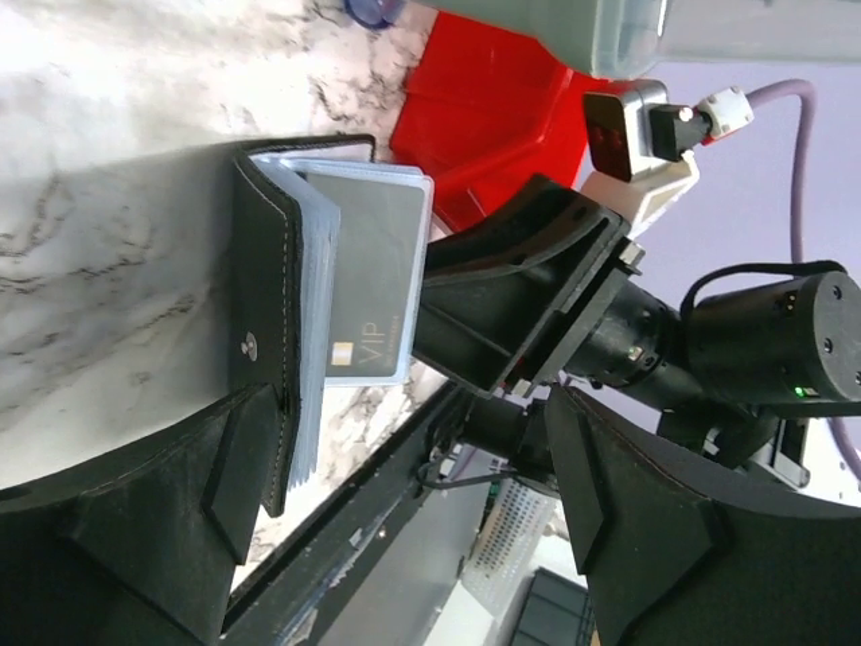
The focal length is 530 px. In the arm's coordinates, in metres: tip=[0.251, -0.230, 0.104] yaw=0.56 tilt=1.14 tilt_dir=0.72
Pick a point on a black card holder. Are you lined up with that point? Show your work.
Black card holder: at (267, 216)
Where the gripper would land, going straight down: (312, 360)
Offset right in the picture ≈ 0.017 m, ignoring height (the point only appears left of the landing spot because of the viewpoint)
Offset up in the picture ≈ 0.035 m
Picture right, in the arm's axes = (cos(yaw), sin(yaw)) = (cos(0.56), sin(0.56)) = (0.847, 0.531)
Picture up, in the arm's axes = (-sin(yaw), cos(yaw)) = (-0.531, 0.847)
Move = offset right × picture right + offset up × picture up = 0.017 × (0.847, 0.531) + 0.035 × (-0.531, 0.847) = (-0.004, 0.039) m
Goal = tip + move = (0.251, -0.230) + (-0.004, 0.039) = (0.247, -0.191) m
Length of the move = √((-0.004)² + 0.039²) = 0.039 m
Lined up (within 0.02 m)? 0.039 ≥ 0.02, so no
